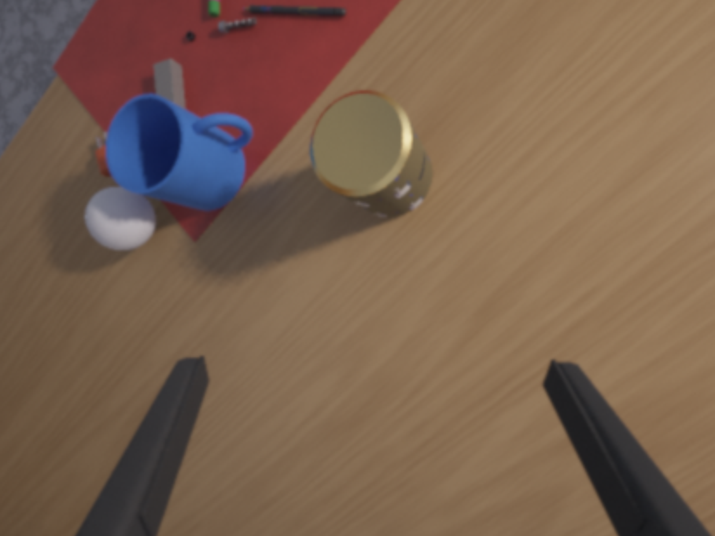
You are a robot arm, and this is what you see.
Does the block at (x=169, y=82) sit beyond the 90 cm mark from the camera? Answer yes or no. no
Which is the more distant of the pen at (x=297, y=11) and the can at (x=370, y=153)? the pen
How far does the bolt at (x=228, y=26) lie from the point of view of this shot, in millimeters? roughly 464 mm
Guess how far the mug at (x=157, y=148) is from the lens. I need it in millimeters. roughly 449 mm
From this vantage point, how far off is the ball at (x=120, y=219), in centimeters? roughly 43.6 cm
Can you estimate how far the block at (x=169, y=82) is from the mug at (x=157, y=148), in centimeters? roughly 7.9 cm
